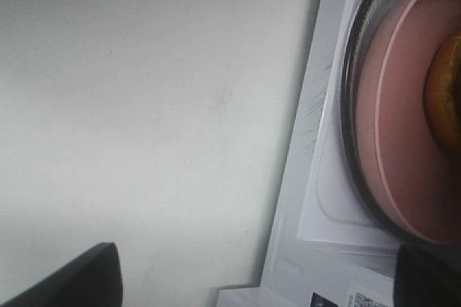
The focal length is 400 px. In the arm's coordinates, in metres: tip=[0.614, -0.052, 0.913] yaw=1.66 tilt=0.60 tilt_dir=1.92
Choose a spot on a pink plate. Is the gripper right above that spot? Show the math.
Pink plate: at (439, 196)
Spot straight below the gripper: (111, 170)
Offset right in the picture ≈ 0.242 m
Offset up in the picture ≈ -0.038 m
Picture right, in the arm's axes = (cos(yaw), sin(yaw)) = (cos(1.66), sin(1.66)) = (-0.089, 0.996)
Picture up, in the arm's axes = (-sin(yaw), cos(yaw)) = (-0.996, -0.089)
Move = offset right * picture right + offset up * picture up = 0.242 * (-0.089, 0.996) + (-0.038) * (-0.996, -0.089) = (0.016, 0.244) m
Target = tip + move = (0.614, -0.052) + (0.016, 0.244) = (0.630, 0.192) m
Length of the move = sqrt(0.016^2 + 0.244^2) = 0.245 m
Lined up (within 0.02 m)? 0.245 >= 0.02, so no
